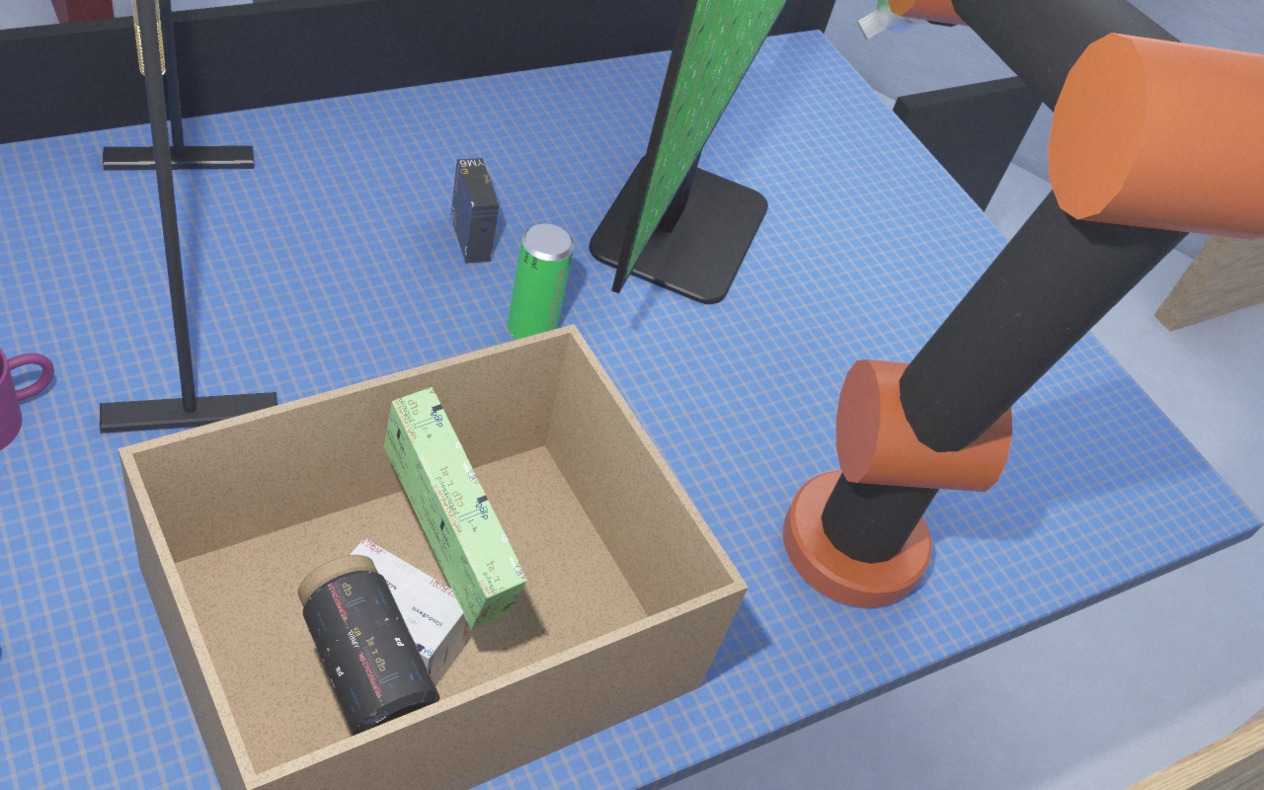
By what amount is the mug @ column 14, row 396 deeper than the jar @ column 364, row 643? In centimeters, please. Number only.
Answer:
20
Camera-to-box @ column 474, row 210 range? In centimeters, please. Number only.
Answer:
136
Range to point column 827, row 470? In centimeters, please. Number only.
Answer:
132
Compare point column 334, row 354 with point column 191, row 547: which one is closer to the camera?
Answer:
point column 191, row 547
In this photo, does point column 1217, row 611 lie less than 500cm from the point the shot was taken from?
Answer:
yep
